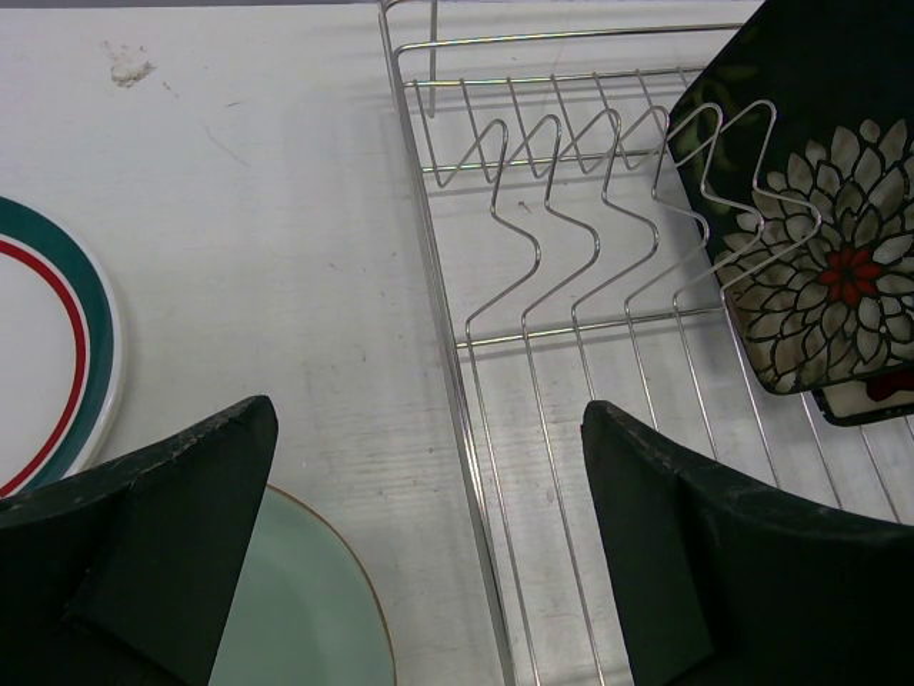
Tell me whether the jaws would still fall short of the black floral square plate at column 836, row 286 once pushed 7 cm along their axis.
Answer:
Yes
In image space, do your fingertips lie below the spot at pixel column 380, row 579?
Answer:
No.
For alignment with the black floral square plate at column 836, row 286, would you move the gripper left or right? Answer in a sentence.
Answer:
From the hand's current position, the black floral square plate at column 836, row 286 is to the right.
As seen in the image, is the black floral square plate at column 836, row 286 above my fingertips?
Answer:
Yes.
